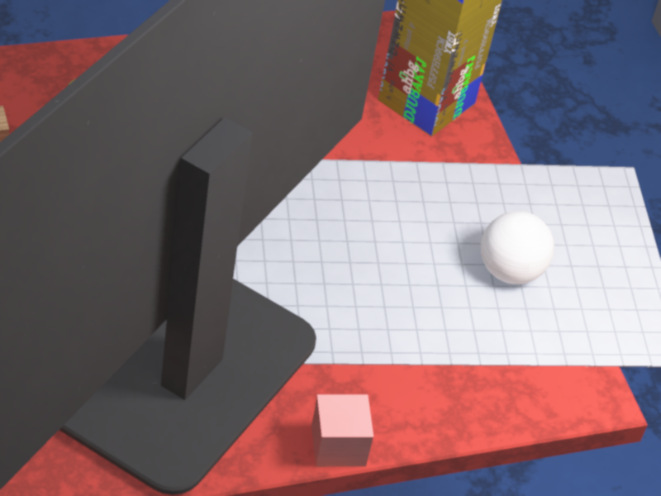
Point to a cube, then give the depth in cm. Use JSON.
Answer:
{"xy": [342, 431], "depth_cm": 141.2}

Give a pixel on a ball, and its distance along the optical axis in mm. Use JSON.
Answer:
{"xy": [517, 247], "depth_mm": 1551}

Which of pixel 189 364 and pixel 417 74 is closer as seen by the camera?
pixel 189 364

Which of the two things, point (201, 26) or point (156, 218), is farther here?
point (156, 218)

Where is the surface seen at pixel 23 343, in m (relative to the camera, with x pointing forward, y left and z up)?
(1.181, 0.208, -0.065)

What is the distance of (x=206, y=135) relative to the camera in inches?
50.27

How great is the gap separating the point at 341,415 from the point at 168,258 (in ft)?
0.671

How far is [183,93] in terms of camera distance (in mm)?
1210

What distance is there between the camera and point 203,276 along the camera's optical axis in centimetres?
134.4

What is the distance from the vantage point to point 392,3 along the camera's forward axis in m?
3.078

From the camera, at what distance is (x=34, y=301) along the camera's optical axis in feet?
3.818

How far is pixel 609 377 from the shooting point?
154.1cm

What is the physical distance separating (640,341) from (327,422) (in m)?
0.327

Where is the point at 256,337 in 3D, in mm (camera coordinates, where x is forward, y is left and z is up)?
(1505, 64, -77)

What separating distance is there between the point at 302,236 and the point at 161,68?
467mm

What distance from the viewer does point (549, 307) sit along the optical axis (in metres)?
1.585

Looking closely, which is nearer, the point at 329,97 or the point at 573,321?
the point at 329,97

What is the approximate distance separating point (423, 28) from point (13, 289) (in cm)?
63.8

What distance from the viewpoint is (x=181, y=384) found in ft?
4.721
